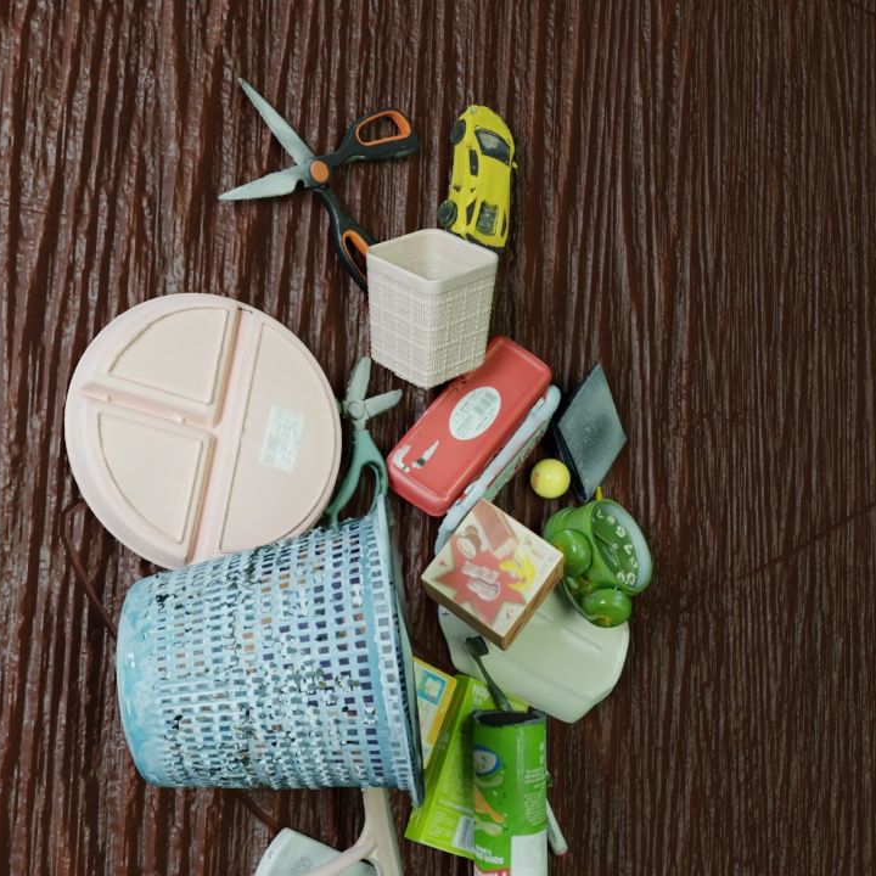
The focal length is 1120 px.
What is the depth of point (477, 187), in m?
1.08
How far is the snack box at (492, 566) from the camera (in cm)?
101.9
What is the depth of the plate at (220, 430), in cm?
88.3
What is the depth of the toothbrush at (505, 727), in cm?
107.1
